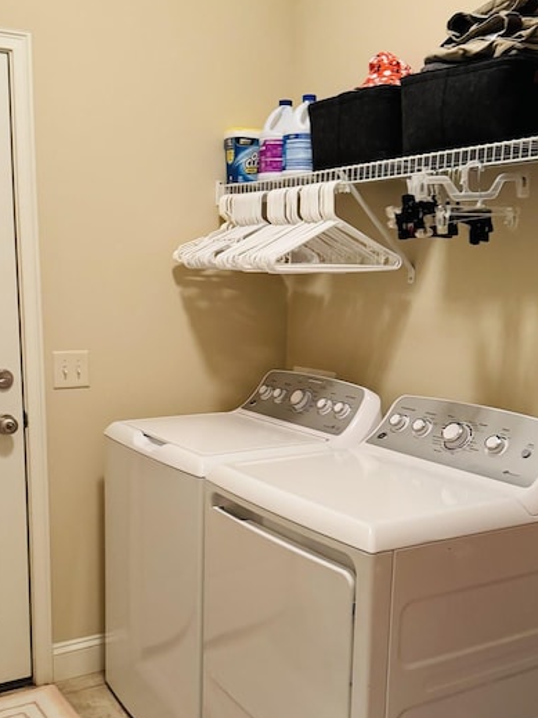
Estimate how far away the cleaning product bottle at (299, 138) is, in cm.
245.1
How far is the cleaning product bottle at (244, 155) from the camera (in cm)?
276.2
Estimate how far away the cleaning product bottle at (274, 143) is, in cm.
256.6
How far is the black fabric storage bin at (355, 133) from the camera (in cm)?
216.8
